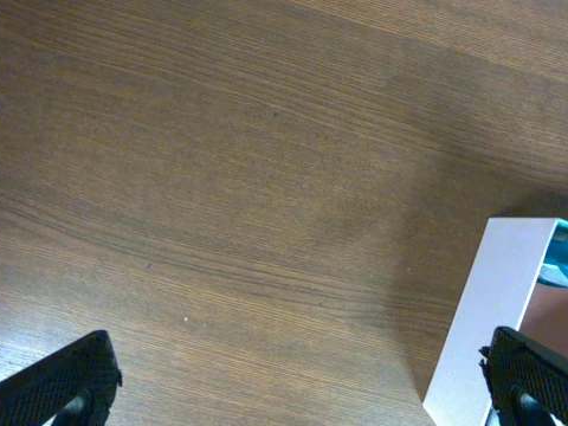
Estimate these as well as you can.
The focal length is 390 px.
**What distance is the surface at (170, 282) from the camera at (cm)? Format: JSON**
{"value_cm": 35.9}

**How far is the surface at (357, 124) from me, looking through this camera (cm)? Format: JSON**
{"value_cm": 36.0}

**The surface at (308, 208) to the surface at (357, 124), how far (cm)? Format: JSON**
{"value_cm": 9.2}

